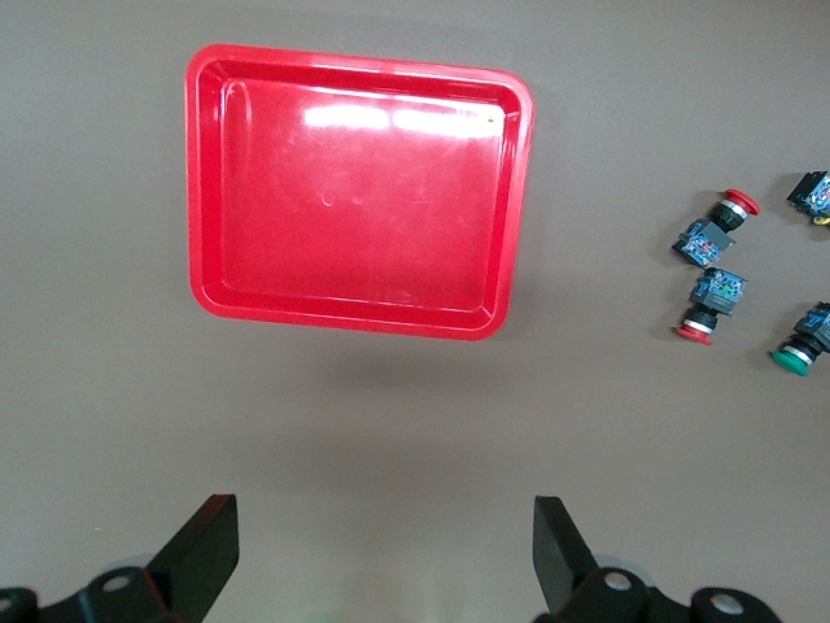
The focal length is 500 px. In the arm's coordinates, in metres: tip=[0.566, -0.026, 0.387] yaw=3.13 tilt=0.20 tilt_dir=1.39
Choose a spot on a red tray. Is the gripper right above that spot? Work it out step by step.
Red tray: at (355, 184)
Going straight down, the gripper lands at: (420, 272)
Gap right in the picture ≈ -0.065 m
Gap up in the picture ≈ 0.092 m
Picture right, in the arm's axes = (cos(yaw), sin(yaw)) = (cos(3.13), sin(3.13)) = (-1.000, 0.012)
Picture up, in the arm's axes = (-sin(yaw), cos(yaw)) = (-0.012, -1.000)
Move = gap right × picture right + gap up × picture up = -0.065 × (-1.000, 0.012) + 0.092 × (-0.012, -1.000) = (0.064, -0.093) m
New position = tip + move = (0.566, -0.026) + (0.064, -0.093) = (0.630, -0.119) m
Length of the move = √(0.064² + (-0.093)²) = 0.113 m
Lined up (within 0.02 m)? 0.113 ≥ 0.02, so no
